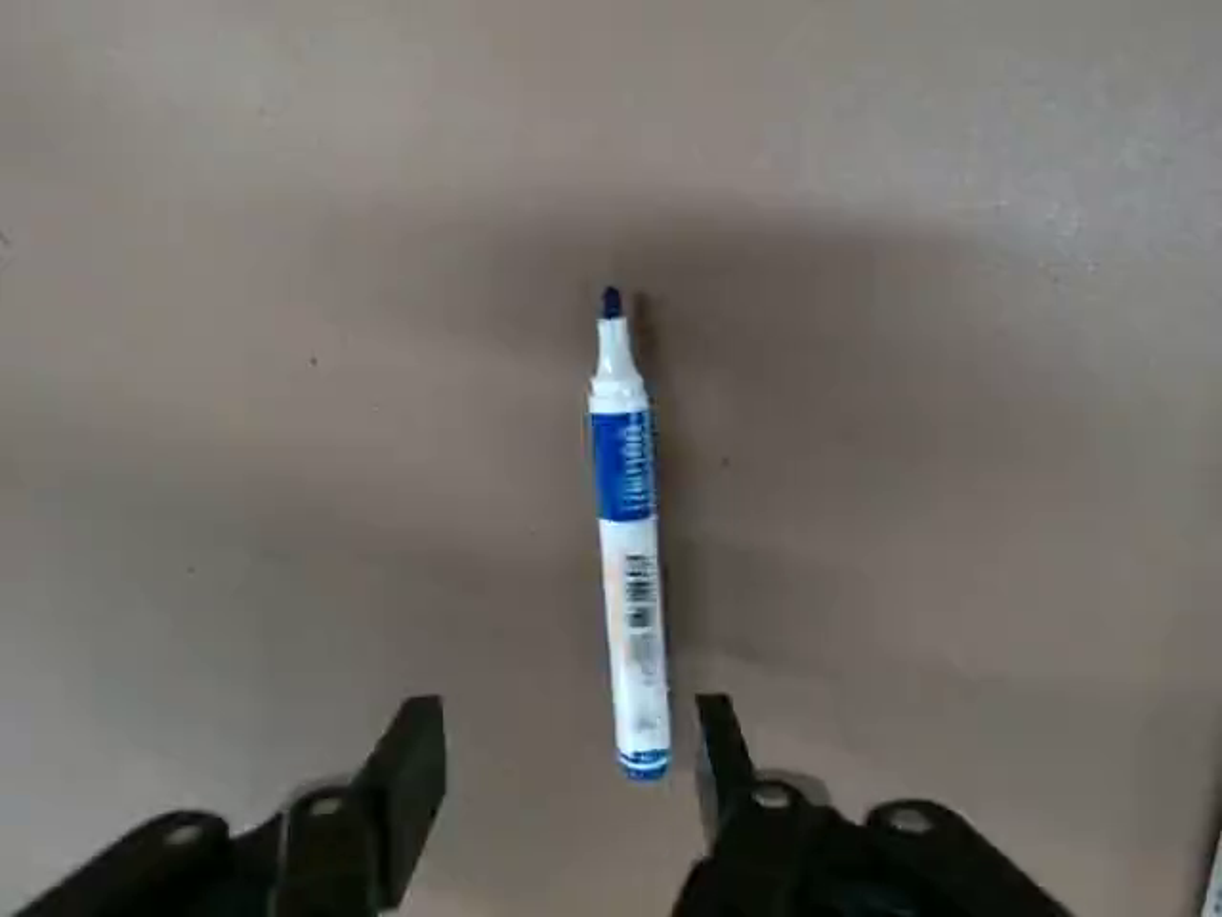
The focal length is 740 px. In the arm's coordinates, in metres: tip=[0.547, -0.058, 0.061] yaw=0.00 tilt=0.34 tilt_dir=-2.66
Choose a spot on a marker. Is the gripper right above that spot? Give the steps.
Marker: at (625, 537)
Spot straight below the gripper: (632, 623)
Gap right in the image ≈ -0.002 m
Gap up in the image ≈ 0.024 m
Image right, in the arm's axes = (cos(yaw), sin(yaw)) = (cos(0.00), sin(0.00)) = (1.000, 0.000)
Image up, in the arm's axes = (-sin(yaw), cos(yaw)) = (0.000, 1.000)
Move = gap right × image right + gap up × image up = -0.002 × (1.000, 0.000) + 0.024 × (0.000, 1.000) = (-0.002, 0.024) m
Target = tip + move = (0.547, -0.058) + (-0.002, 0.024) = (0.545, -0.034) m
Distance to move = √((-0.002)² + 0.024²) = 0.024 m
Lined up (within 0.02 m)? 0.024 ≥ 0.02, so no
